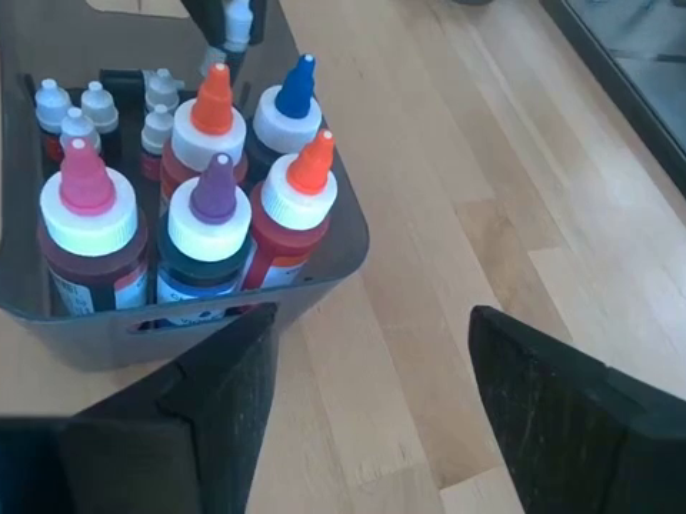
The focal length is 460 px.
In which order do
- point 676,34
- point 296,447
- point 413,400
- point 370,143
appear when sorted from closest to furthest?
point 296,447 → point 413,400 → point 370,143 → point 676,34

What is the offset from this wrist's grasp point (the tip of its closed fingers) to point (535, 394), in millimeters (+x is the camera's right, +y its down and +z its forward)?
(25, 5, -29)

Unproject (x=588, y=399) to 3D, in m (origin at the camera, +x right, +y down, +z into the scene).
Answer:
(0.035, 0.020, 0.067)

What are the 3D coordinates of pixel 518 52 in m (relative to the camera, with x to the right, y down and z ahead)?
(0.192, -0.226, 0.519)

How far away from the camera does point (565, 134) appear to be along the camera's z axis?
0.461 m

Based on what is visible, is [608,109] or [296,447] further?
[608,109]

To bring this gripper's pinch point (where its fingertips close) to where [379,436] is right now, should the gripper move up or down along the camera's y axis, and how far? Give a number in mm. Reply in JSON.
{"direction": "down", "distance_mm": 74}

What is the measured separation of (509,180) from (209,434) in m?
0.372

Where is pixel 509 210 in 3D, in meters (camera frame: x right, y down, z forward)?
(0.130, -0.036, 0.371)

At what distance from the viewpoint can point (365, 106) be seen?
0.377 meters

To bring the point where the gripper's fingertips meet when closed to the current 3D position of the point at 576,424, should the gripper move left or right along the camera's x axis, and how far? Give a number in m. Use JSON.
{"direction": "right", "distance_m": 0.026}

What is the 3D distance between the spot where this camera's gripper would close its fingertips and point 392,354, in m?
0.165

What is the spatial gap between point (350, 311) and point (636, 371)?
0.209m

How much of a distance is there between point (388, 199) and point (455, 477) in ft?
0.592

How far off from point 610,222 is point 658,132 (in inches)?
6.84

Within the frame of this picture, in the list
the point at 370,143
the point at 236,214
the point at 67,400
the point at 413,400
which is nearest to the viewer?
the point at 236,214

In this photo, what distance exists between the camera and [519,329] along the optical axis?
0.092m

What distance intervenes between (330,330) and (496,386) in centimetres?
17.4

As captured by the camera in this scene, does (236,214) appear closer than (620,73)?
Yes

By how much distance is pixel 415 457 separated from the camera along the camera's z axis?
9.52 inches

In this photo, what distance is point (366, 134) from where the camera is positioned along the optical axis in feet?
1.177

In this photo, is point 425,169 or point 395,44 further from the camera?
point 395,44

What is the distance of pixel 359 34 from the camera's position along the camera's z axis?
0.428 m

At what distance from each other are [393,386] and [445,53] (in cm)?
34.6

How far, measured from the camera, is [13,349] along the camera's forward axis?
20.3 cm

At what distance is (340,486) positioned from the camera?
22.2 centimetres

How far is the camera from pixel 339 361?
0.255 m
